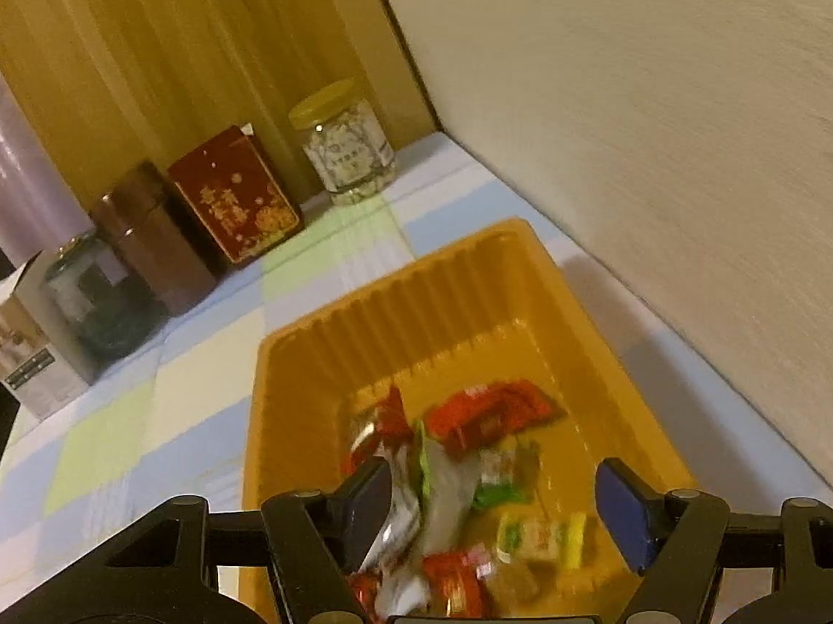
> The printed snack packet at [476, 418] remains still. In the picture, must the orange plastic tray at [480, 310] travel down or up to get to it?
Down.
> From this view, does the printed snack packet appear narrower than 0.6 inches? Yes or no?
No.
